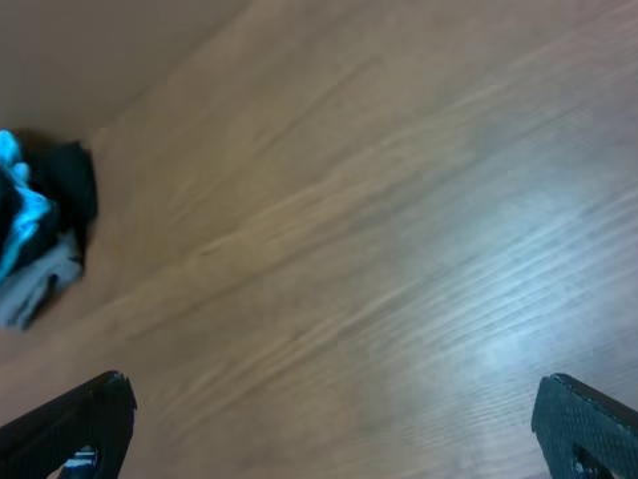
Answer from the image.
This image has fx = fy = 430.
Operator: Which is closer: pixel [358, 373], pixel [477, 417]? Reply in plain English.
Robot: Going with pixel [477, 417].
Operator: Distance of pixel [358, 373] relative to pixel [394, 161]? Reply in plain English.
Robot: It comes to 0.225 m.
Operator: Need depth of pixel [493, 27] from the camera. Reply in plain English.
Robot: It's roughly 0.444 m from the lens.
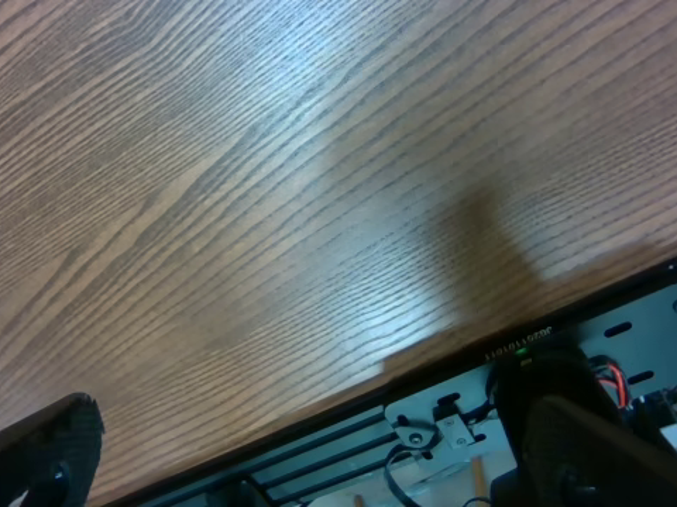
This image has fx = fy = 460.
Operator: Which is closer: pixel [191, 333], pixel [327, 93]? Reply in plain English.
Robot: Going with pixel [327, 93].
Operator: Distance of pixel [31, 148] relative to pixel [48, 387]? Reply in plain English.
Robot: It comes to 0.198 m.
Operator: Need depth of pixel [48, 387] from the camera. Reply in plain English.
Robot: It's roughly 0.360 m from the lens.
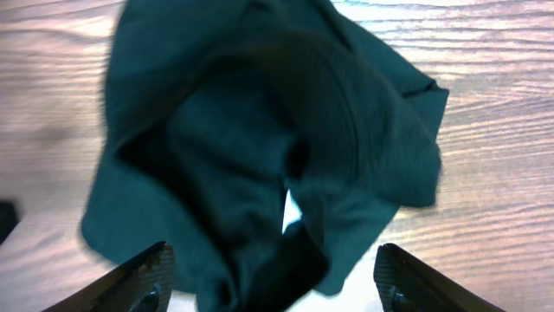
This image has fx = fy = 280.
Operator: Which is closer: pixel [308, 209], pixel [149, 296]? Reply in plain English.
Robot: Going with pixel [149, 296].
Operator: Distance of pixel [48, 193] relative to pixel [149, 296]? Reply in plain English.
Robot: It comes to 0.213 m.
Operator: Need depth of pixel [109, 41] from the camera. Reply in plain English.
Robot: It's roughly 0.192 m from the lens.
